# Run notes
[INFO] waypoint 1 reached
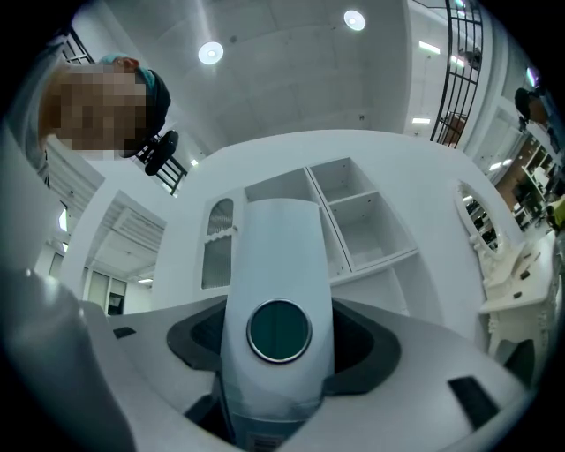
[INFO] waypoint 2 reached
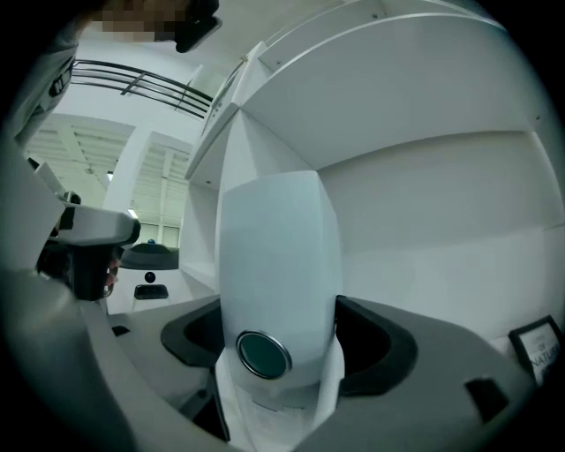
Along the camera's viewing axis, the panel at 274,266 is 3.1 inches out.
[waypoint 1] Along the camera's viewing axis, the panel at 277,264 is 3.6 inches out.
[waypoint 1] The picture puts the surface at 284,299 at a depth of 3.1 inches.
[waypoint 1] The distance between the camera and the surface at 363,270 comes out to 16.2 inches.
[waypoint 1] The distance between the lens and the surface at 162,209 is 56.3 inches.
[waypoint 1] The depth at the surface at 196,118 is 98.0 inches.
